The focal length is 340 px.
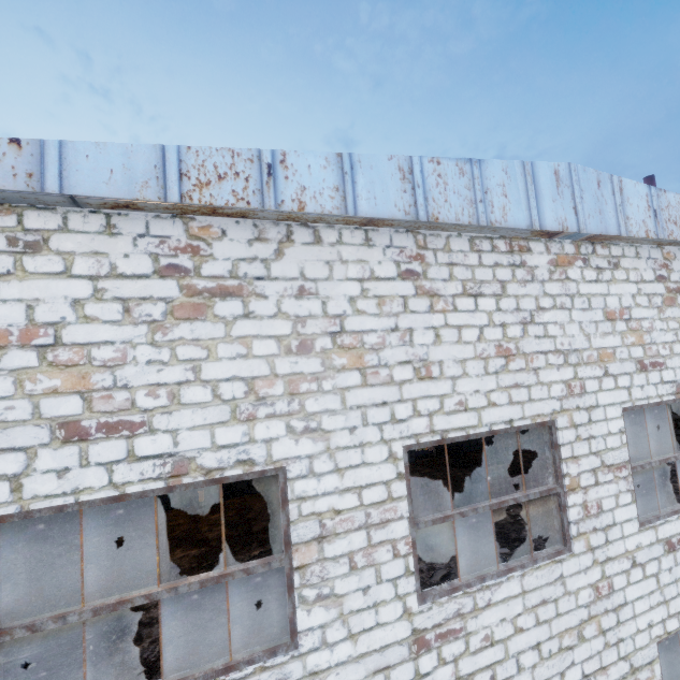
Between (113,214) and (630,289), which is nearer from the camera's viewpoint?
(113,214)

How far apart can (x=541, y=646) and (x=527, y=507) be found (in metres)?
5.13

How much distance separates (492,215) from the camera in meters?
5.31

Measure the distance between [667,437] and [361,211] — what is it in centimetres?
1939

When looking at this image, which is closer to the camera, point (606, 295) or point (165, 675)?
point (165, 675)

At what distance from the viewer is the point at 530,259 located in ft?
19.3

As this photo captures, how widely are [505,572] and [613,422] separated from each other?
329 centimetres

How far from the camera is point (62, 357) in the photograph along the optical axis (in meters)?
3.58

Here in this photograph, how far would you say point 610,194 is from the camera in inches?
248

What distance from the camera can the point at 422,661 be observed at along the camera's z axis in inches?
177

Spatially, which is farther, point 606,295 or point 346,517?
point 606,295

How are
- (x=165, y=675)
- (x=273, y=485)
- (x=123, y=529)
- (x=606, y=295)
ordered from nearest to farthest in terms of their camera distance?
1. (x=165, y=675)
2. (x=606, y=295)
3. (x=123, y=529)
4. (x=273, y=485)

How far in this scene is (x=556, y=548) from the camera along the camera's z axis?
553 cm

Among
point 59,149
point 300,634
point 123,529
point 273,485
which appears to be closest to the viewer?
point 59,149

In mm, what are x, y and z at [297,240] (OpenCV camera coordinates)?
(-569, -1322, 4550)

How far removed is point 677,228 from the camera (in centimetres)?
685

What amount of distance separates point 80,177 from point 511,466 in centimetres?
1511

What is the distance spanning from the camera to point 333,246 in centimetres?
471

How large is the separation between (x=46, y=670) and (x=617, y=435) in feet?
33.4

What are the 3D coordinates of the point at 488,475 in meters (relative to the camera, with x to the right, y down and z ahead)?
(5.45, 4.98, 12.62)

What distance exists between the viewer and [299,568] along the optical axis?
162 inches

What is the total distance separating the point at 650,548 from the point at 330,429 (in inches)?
252

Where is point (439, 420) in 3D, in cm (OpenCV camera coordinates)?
(144, 116, 496)
